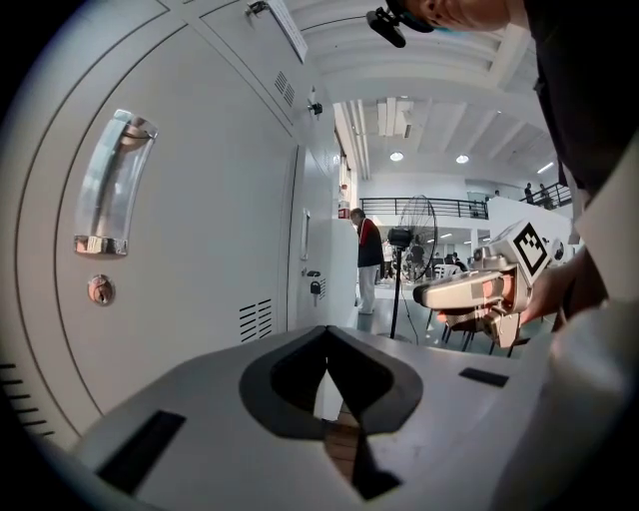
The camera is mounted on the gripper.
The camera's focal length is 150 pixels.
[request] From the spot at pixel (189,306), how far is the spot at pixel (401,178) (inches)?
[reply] about 252.8 inches
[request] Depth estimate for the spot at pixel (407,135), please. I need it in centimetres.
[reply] about 374.9 centimetres
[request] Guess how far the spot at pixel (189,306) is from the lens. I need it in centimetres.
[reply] about 11.2 centimetres
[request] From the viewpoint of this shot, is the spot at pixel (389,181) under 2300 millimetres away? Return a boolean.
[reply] false
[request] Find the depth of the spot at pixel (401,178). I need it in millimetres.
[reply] about 4925 millimetres
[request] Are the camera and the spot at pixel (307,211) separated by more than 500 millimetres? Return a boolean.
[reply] false
